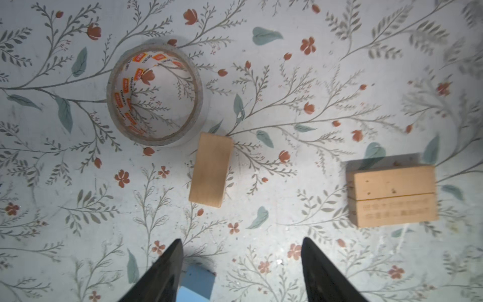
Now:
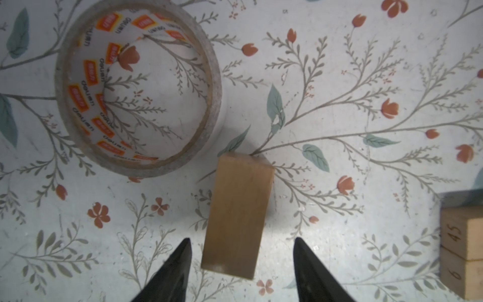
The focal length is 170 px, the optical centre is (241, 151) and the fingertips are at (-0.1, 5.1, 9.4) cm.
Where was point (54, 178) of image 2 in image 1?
[94, 153]
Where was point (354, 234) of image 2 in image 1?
[291, 190]
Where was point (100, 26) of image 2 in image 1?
[134, 59]
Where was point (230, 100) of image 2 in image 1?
[210, 102]
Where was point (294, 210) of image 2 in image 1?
[252, 173]
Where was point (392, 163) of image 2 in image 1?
[313, 142]
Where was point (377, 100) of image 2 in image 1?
[301, 103]
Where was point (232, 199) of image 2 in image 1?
[207, 157]
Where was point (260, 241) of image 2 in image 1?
[225, 184]
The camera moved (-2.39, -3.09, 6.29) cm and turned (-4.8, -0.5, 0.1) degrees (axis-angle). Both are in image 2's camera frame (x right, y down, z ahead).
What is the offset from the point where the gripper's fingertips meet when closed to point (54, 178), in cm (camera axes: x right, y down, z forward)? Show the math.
Same point in image 1: (94, 153)
Lens distortion: small
With the camera's turn undone = (94, 153) rotated by (4.8, 0.5, -0.1) degrees = (96, 139)
Shift in x = 96 − 54 = 42 px
Pixels from centre = 96 − 241 = -145 px
Depth = (focal length × move right − pixels from centre × move ahead) / shift = (170 × (-2.39) − (-145) × 6.29) / 42 = (-406.3 − (-912.05)) / 42 = 505.75 / 42 = 12.0 cm
Right of the camera = (x − centre x) × depth / focal length = (54 − 241) × 12.0 / 170 = -13.2 cm
Down from the camera = (y − centre y) × depth / focal length = (178 − 151) × 12.0 / 170 = 1.9 cm
From the fingertips = (right, down, depth) − fingertips = (-13.2, 1.9, 12.0) − (-0.1, 5.1, 9.4) = (-13.1, -3.2, 2.6) cm
Is that point where the fingertips would close? no
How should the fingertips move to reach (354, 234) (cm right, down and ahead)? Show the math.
Same point in image 1: (291, 190)
Lens distortion: small
With the camera's turn undone = (291, 190) rotated by (4.8, 0.5, -0.1) degrees = (292, 175)
Shift in x = 292 − 354 = -62 px
Pixels from centre = 292 − 241 = 51 px
Depth = (focal length × move right − pixels from centre × move ahead) / shift = (170 × (-2.39) − 51 × 6.29) / (-62) = (-406.3 − 320.79) / (-62) = -727.09 / (-62) = 11.7 cm
Right of the camera ≈ 7.8 cm
Down from the camera ≈ 5.4 cm
From the fingertips = (right, down, depth) − fingertips = (7.8, 5.4, 11.7) − (-0.1, 5.1, 9.4) = (7.9, 0.3, 2.3) cm
Is that point where the fingertips would close? no
